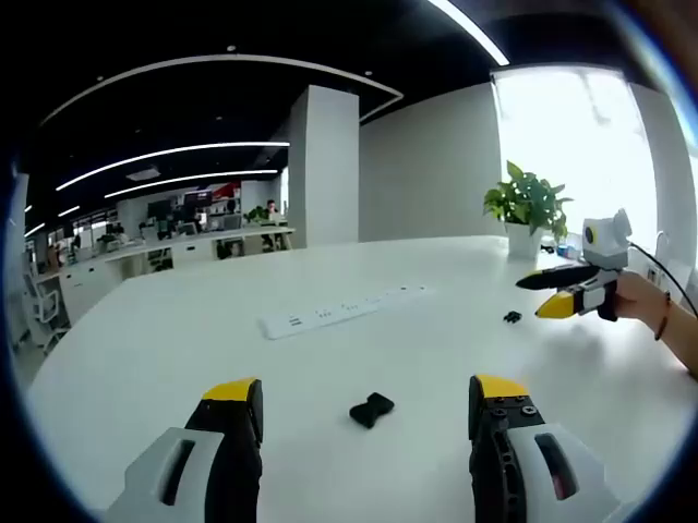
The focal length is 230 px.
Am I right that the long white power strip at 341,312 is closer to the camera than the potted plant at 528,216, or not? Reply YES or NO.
YES.

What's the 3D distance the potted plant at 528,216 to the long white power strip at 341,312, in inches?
Roughly 28.6 inches.

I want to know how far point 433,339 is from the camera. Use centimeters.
Roughly 24.3 centimeters.

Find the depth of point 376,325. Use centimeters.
Roughly 27.8 centimeters.

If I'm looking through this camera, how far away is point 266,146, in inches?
Roughly 180.6 inches.

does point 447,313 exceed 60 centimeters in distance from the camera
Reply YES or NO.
NO.

